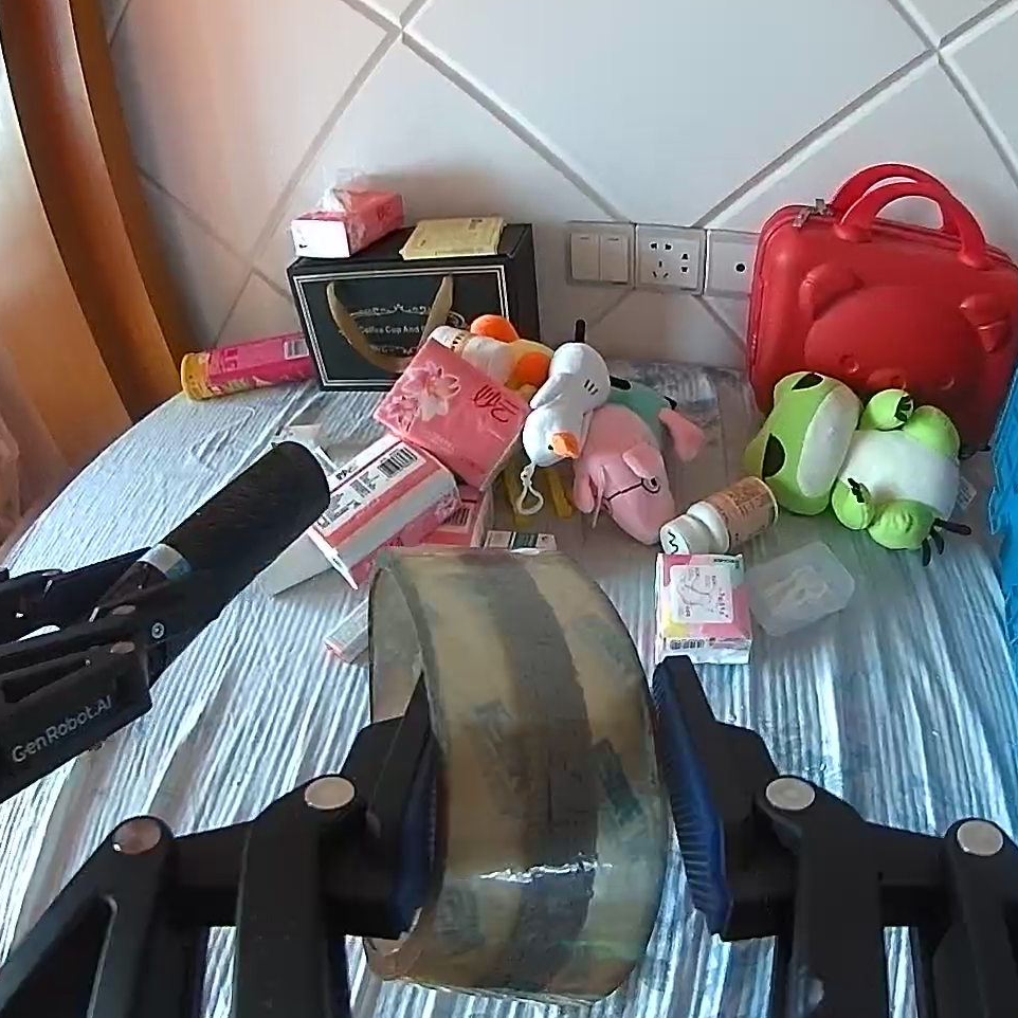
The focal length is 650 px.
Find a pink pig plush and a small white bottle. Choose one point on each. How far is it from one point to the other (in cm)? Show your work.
Pink pig plush: at (629, 466), depth ~ 54.2 cm
Small white bottle: at (723, 517), depth ~ 54.7 cm
Gap in the image plane ~ 9.4 cm
Depth gap = 54.7 - 54.2 = 0.5 cm
Total distance = sqrt(gap in the image plane**2 + depth gap**2) = sqrt(9.4**2 + 0.5**2) = 9.4 cm
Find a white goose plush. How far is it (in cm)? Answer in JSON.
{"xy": [565, 414], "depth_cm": 53.0}
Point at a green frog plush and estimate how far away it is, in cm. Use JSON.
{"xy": [852, 454], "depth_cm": 55.7}
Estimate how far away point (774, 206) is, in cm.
65.8
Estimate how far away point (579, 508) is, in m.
0.578
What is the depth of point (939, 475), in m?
0.521
